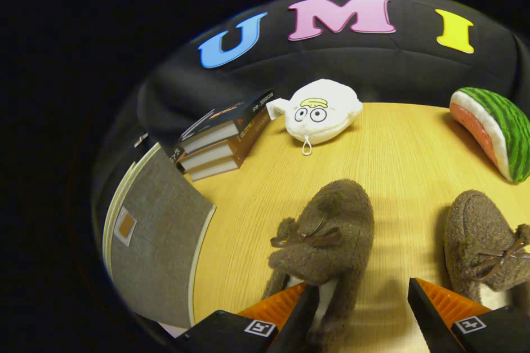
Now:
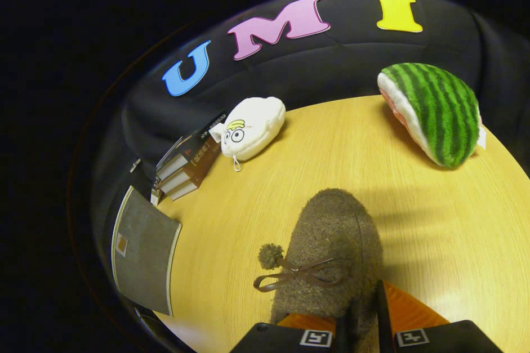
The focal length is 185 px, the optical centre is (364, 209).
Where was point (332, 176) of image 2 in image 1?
[433, 176]
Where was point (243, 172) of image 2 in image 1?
[313, 157]
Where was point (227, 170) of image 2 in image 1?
[284, 153]
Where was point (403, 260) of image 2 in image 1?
hidden
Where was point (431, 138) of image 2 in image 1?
[513, 160]
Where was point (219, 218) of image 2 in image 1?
[292, 206]
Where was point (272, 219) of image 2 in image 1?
[384, 211]
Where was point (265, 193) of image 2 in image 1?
[361, 183]
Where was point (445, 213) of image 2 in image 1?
[520, 216]
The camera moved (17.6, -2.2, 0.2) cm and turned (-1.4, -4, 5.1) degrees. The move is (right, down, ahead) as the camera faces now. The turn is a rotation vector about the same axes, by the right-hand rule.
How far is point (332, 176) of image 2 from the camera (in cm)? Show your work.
Match in image 1: (433, 176)
Lens distortion: too large to triangulate
Depth: about 26.9 cm
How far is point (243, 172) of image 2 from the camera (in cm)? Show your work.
Match in image 1: (313, 157)
Lens distortion: too large to triangulate
Depth: about 32.5 cm
